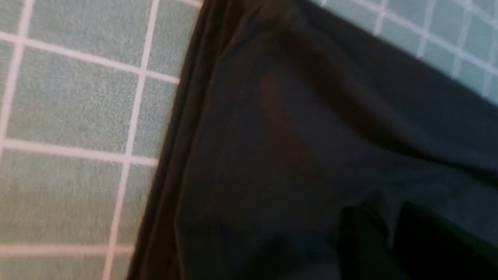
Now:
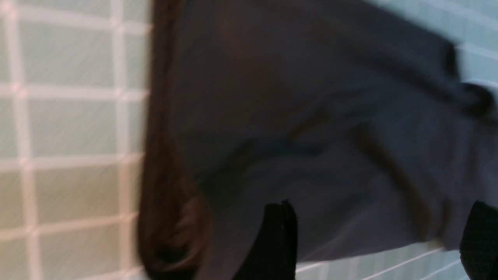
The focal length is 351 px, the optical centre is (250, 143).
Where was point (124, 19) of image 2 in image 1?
[152, 67]
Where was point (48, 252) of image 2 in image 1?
out of view
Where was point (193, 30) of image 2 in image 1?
[230, 87]
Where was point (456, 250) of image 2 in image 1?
on the gripper
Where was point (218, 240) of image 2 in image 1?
out of view
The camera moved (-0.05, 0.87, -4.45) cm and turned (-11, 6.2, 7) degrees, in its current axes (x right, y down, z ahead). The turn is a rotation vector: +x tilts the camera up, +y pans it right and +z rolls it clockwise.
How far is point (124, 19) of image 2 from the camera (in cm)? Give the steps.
In image 1: (152, 67)
Lens distortion: small
With the camera's turn undone = (152, 67) rotated by (11, -6.2, -7) degrees = (88, 5)
Parallax in x = 88 - 124 = -36 px
Pixels from centre = 88 - 250 = -162 px
Depth = (focal length · move right - pixels from centre · move ahead) / parallax = (351 · (-0.05) - (-162) · (-4.45)) / (-36) = (-17.55 - 720.9) / (-36) = -738.45 / (-36) = 20.5 cm
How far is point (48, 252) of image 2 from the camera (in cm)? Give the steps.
In image 1: out of view, so can't triangulate
Estimated depth ≈ 19.4 cm
